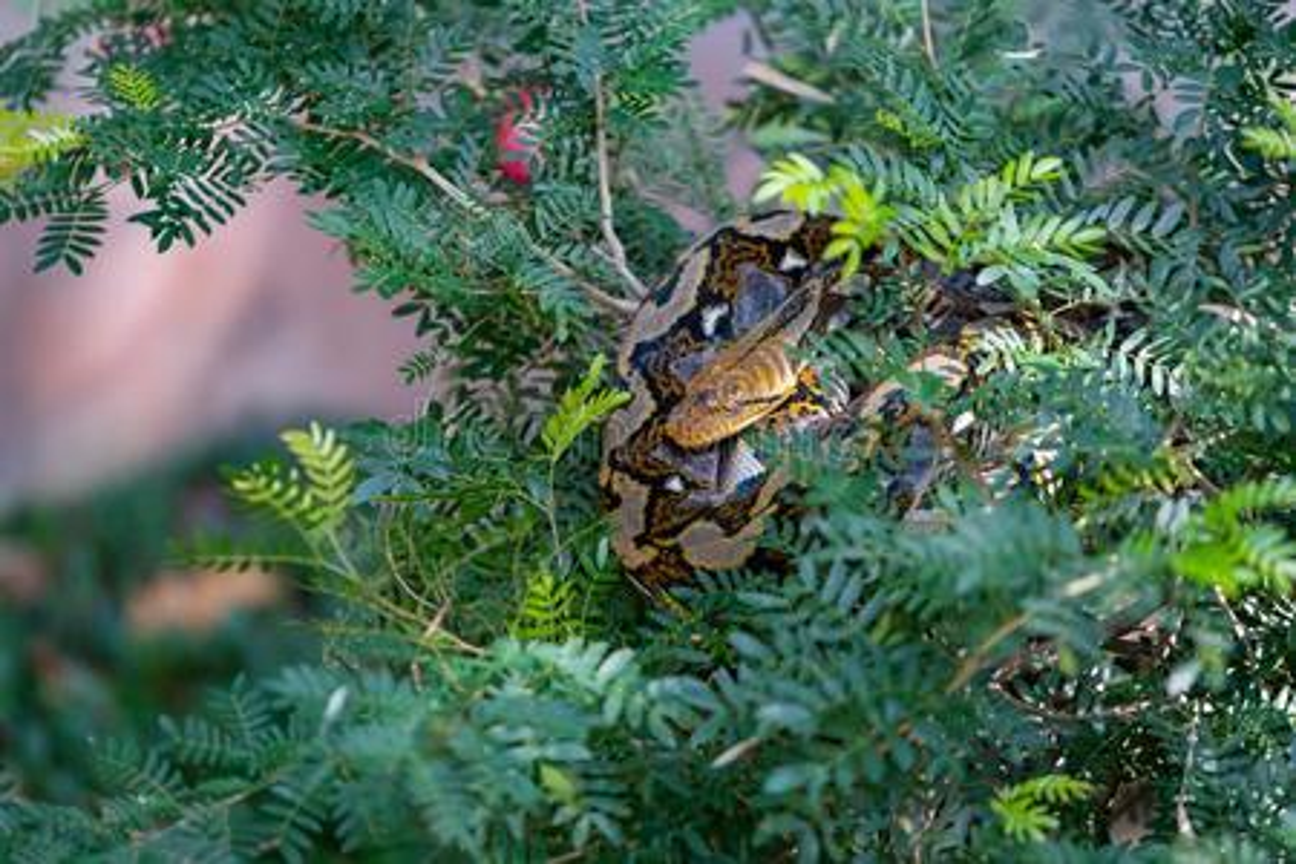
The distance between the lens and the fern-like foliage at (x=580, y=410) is 144 cm.
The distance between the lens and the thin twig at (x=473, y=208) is 160 cm.
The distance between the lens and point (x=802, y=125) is 185 cm.
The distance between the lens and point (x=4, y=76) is 181 cm.
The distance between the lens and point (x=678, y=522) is 162 cm.
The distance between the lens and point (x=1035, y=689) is 144 cm.
